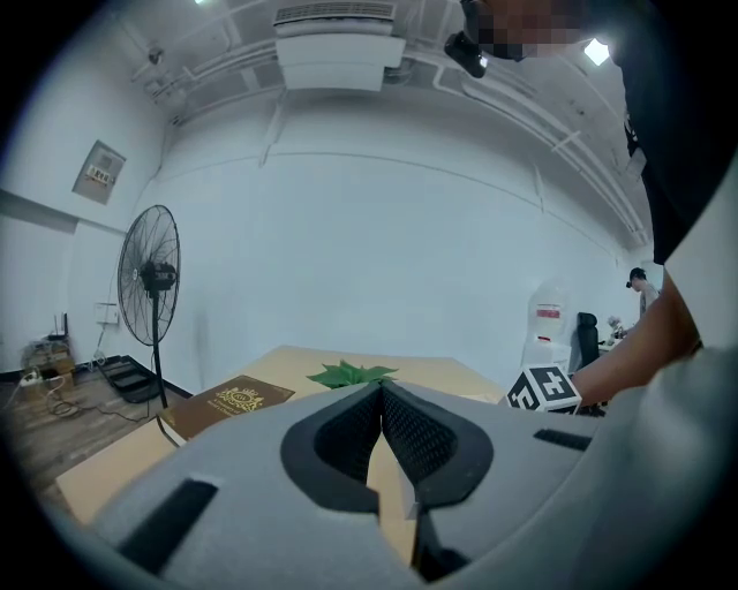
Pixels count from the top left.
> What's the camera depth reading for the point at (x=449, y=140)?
It's 1.141 m away.
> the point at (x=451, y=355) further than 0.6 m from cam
Yes.
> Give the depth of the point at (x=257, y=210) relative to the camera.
The depth is 1.002 m.
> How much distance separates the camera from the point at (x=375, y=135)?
1.087 m, roughly.
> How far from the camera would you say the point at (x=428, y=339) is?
It's roughly 1.070 m from the lens.
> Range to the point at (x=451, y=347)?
I'd estimate 1.082 m.
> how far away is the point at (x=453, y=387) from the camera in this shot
Looks like 0.561 m.
